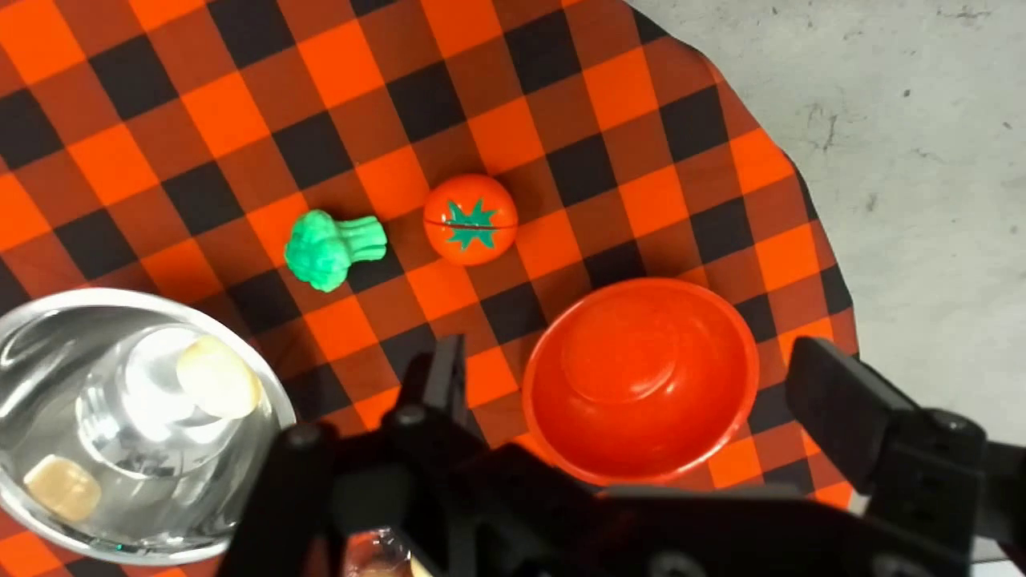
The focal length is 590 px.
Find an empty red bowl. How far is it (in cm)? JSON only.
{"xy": [646, 384], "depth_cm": 45.5}
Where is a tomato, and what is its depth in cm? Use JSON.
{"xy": [470, 220], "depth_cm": 36.2}
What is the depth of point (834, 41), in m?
1.02
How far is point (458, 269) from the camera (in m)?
0.42
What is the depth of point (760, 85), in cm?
104.5
